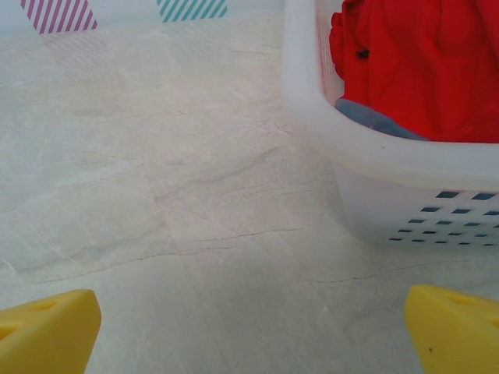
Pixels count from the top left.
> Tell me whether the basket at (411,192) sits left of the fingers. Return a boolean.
false
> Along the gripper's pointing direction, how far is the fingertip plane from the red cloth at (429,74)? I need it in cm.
13.9 cm
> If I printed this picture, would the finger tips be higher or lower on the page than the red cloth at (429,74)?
lower
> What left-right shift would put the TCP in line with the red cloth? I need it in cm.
11.5 cm to the right
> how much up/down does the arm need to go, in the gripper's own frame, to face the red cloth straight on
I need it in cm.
5.2 cm up
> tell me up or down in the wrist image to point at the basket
up
